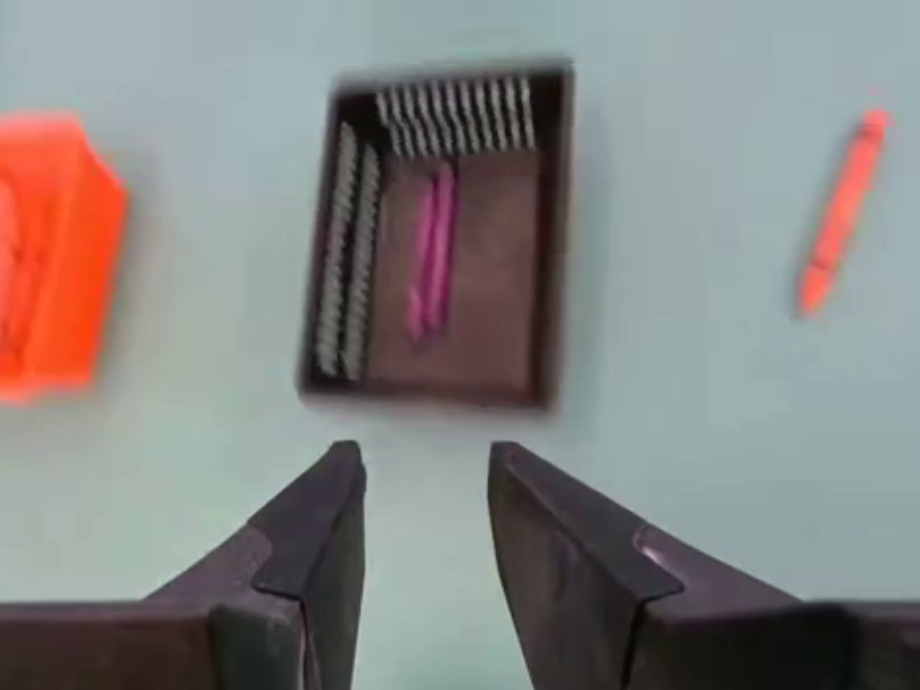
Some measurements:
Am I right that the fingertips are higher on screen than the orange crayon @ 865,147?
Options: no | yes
no
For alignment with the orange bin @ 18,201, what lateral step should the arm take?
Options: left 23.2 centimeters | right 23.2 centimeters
left 23.2 centimeters
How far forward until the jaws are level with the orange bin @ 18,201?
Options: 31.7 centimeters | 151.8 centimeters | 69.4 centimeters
31.7 centimeters
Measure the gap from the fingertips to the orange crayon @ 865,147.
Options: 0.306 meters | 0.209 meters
0.306 meters
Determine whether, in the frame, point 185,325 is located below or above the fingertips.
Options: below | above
above
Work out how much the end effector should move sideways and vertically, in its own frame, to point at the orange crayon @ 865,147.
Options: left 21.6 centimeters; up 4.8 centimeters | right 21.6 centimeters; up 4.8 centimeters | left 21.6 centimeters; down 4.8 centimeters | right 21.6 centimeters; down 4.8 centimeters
right 21.6 centimeters; up 4.8 centimeters
